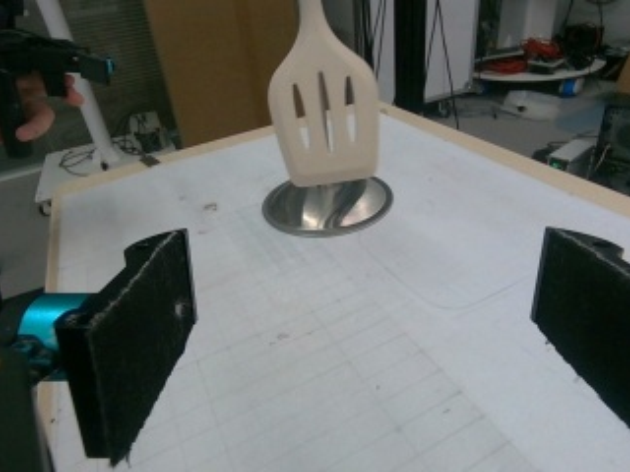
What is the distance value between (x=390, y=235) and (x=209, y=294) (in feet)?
0.59

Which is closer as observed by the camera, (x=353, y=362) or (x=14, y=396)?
(x=14, y=396)

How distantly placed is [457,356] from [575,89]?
3071mm

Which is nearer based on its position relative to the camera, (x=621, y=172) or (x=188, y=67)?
(x=621, y=172)

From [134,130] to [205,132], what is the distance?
0.51 meters

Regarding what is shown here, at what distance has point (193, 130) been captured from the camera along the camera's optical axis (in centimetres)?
199.7

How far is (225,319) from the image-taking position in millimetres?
345

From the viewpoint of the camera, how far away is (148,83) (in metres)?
2.55

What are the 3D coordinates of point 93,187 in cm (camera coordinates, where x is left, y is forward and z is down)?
(31.1, 60.1, -6.8)

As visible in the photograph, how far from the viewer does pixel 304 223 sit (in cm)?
45.0

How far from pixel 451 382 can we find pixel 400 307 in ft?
0.25

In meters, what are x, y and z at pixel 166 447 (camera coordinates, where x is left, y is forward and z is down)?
(0.090, 0.258, 0.128)

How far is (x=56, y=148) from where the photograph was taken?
257.4 centimetres

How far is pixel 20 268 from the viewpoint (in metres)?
1.64

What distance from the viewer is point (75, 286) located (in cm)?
40.8

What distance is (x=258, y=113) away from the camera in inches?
80.81

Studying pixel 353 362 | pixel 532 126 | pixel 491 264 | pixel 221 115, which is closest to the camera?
pixel 353 362
